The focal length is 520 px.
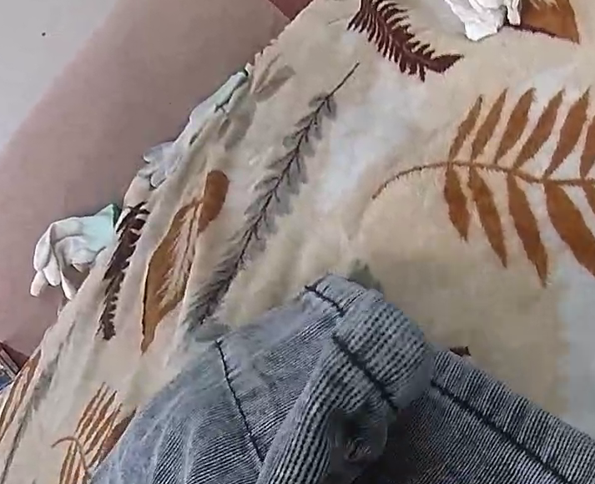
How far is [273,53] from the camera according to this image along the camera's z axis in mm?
617

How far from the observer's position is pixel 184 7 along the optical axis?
0.659 metres

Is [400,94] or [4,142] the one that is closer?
[400,94]

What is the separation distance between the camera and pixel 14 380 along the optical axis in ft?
2.129

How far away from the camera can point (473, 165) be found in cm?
23.8

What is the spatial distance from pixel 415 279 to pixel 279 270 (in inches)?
4.17

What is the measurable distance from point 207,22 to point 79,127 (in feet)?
0.736

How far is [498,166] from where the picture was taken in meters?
0.226

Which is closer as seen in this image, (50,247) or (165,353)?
(165,353)

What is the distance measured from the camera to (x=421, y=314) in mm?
208

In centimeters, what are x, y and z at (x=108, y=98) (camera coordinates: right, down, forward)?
(-24.9, -21.1, 65.9)

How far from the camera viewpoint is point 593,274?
0.530 feet

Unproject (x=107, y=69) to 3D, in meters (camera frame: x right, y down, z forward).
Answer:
(-0.254, -0.256, 0.662)

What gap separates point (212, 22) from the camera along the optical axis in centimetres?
66.2

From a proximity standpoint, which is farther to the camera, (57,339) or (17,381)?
(17,381)

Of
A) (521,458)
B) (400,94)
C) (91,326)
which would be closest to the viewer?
(521,458)

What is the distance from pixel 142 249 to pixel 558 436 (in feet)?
1.454

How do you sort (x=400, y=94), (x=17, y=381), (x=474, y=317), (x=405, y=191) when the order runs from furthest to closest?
(x=17, y=381), (x=400, y=94), (x=405, y=191), (x=474, y=317)

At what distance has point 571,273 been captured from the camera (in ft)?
0.551

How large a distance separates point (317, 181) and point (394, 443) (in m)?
0.218

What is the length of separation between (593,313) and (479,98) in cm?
15.5

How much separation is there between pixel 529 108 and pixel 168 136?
528 mm

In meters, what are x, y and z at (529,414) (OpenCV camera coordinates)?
(0.070, 0.047, 0.135)
